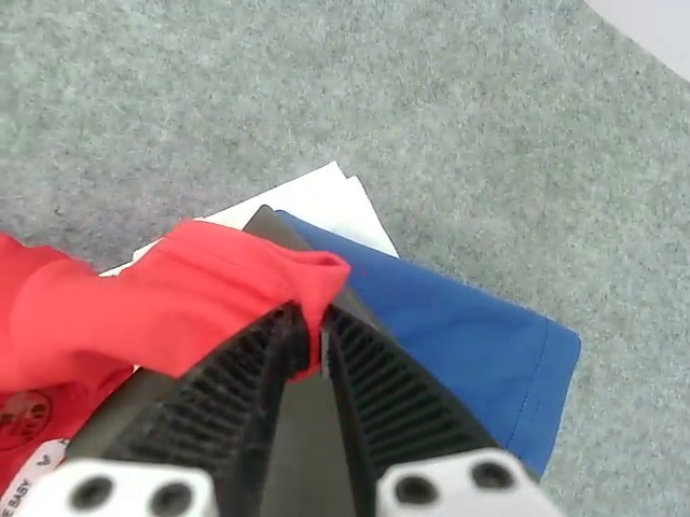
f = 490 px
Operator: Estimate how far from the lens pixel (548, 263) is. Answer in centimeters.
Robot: 28.7cm
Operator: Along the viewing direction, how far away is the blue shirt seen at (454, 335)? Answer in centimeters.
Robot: 22.9cm
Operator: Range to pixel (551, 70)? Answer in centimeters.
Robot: 29.0cm
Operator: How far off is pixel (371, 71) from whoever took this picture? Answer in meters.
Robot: 0.251m
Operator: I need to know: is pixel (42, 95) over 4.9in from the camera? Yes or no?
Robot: yes
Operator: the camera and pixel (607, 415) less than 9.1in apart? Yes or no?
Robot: no
